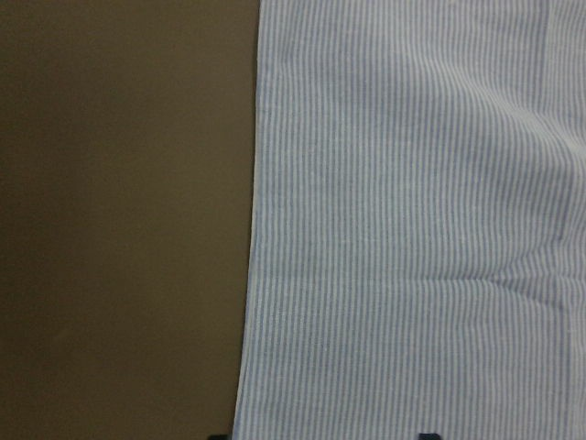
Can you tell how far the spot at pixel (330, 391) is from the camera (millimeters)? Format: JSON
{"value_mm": 172}
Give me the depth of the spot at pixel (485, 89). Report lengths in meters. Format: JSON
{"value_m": 0.188}
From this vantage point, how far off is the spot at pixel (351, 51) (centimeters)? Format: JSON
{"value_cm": 18.5}
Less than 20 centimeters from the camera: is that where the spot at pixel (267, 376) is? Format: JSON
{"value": true}
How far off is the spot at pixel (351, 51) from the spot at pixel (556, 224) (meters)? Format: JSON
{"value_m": 0.116}
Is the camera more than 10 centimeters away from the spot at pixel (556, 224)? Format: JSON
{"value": true}
